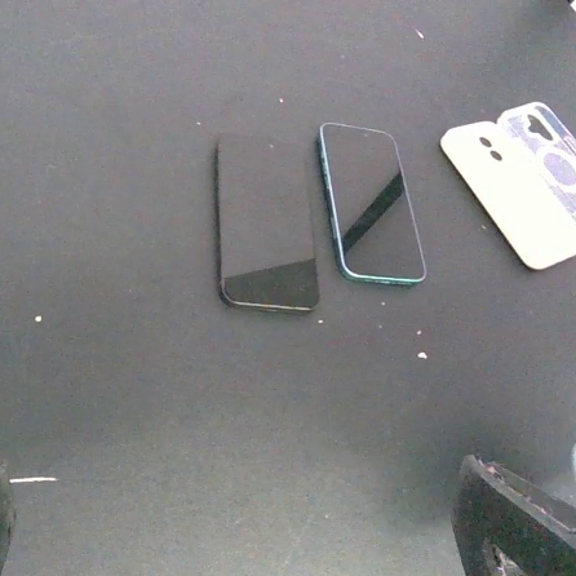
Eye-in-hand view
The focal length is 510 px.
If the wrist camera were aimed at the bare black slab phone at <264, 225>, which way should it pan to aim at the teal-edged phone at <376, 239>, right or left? Right
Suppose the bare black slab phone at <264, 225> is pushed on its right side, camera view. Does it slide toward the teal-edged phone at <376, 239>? No
